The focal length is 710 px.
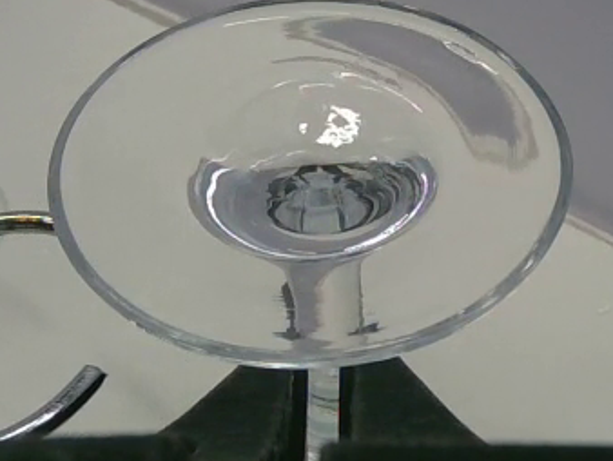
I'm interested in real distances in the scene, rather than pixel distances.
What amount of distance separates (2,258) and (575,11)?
0.346 m

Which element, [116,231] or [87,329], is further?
[87,329]

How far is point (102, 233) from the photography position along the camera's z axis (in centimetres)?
10.3

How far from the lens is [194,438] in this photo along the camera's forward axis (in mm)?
79

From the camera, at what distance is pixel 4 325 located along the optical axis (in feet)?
1.313

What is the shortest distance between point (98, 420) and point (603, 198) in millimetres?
302

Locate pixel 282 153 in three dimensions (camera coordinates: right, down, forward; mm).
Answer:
(-4, -13, 118)

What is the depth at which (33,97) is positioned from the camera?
529 millimetres

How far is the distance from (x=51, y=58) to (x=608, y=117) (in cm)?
41.0

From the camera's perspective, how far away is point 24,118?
1.682ft

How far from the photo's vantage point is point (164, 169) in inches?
4.42

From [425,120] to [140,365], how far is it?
29.4cm

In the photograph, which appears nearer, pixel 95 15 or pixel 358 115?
pixel 358 115

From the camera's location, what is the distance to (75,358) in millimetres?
384

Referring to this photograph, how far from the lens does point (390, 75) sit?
0.121 metres

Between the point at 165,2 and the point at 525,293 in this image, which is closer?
the point at 525,293

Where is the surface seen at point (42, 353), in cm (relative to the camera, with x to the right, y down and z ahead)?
(-13.8, 6.4, 38.7)

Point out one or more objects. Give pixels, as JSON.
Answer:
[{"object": "wine glass", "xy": [311, 171]}]
